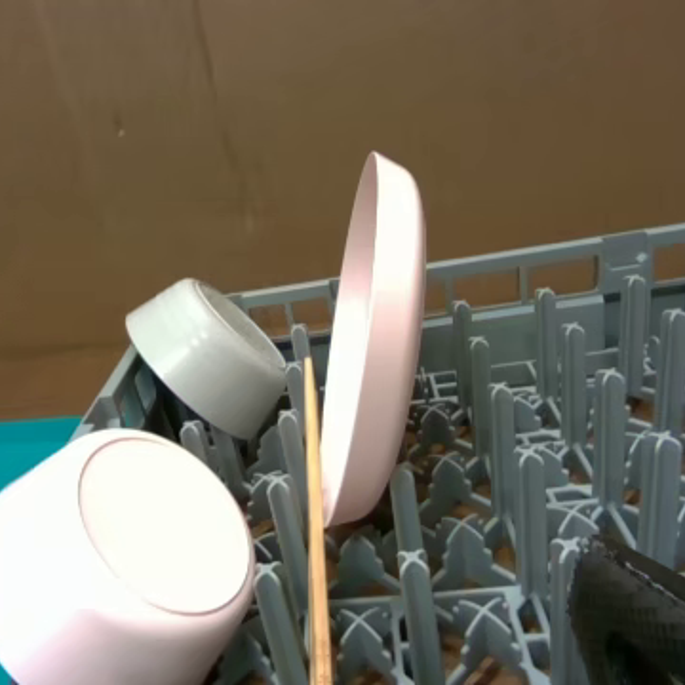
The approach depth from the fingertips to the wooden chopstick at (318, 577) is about 13 cm.
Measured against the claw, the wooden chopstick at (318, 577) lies right.
